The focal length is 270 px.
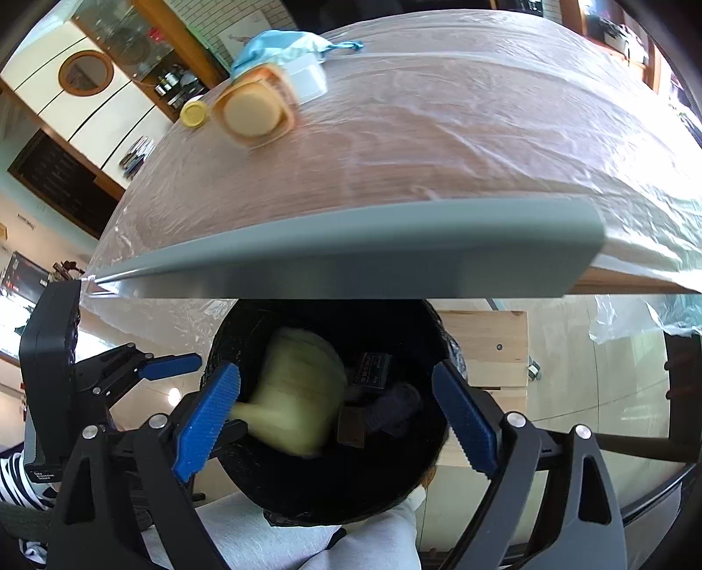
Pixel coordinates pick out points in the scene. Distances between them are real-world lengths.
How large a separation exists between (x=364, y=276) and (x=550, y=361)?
0.90 metres

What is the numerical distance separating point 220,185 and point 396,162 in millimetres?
109

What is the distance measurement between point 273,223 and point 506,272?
0.07 metres

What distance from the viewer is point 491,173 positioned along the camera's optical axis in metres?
0.08

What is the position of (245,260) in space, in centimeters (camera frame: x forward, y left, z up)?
(8.2, 2.9, 1.1)

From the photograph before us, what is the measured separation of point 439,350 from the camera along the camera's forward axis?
17.9 cm

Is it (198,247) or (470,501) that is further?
(470,501)

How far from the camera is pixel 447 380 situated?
0.10m

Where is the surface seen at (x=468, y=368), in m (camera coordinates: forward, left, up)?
(0.360, -0.194, -0.110)

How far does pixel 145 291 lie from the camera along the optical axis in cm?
14.3

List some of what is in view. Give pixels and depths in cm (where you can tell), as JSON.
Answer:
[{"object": "black-lined trash bin", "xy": [438, 333], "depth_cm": 17.7}, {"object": "purple hair roller", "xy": [395, 410]}, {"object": "yellow paper bag", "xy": [298, 390]}, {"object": "plastic-covered table", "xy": [438, 131], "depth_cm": 9.4}, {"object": "yellow lid", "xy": [194, 114], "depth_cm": 23.3}, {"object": "blue mask", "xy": [281, 48]}]

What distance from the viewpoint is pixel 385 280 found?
8.0 centimetres

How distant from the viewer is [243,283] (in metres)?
0.10

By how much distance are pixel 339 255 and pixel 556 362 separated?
0.92 m

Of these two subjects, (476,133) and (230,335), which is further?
(230,335)

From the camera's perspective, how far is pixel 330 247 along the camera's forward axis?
0.225 ft

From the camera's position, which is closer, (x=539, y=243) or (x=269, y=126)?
(x=539, y=243)

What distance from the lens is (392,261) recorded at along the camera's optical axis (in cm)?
6.8
